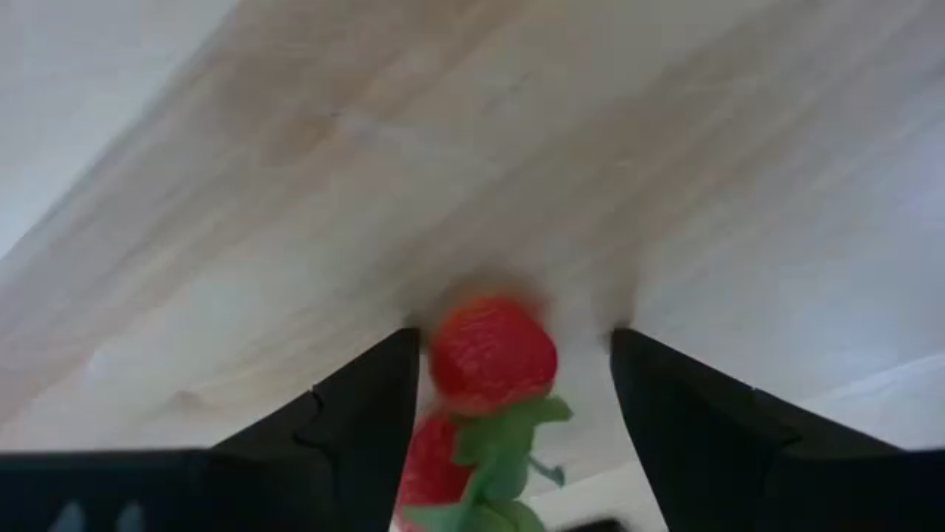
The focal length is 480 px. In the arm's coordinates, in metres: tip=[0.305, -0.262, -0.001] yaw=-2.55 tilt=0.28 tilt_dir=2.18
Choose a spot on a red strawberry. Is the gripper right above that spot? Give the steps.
Red strawberry: at (493, 355)
Spot straight below the gripper: (520, 354)
Offset right in the picture ~ -0.006 m
Offset up in the picture ~ 0.010 m
Picture right, in the arm's axes = (cos(yaw), sin(yaw)) = (cos(-2.55), sin(-2.55)) = (-0.830, -0.558)
Picture up, in the arm's axes = (-sin(yaw), cos(yaw)) = (0.558, -0.830)
Move = offset right * picture right + offset up * picture up = -0.006 * (-0.830, -0.558) + 0.010 * (0.558, -0.830) = (0.011, -0.005) m
New position = tip + move = (0.305, -0.262) + (0.011, -0.005) = (0.316, -0.267) m
Length of the move = sqrt(0.011**2 + (-0.005)**2) = 0.012 m
Lined up (within 0.02 m)? 0.012 < 0.02, so yes
